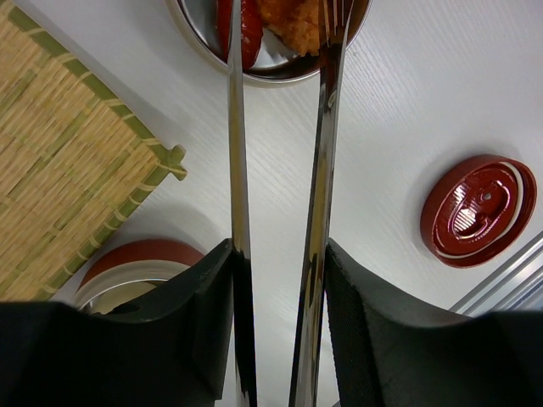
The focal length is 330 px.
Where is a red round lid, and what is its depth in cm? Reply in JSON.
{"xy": [478, 209], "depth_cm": 33.2}
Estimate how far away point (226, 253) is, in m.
0.125
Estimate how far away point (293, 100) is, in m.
0.246
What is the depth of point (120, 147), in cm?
21.8
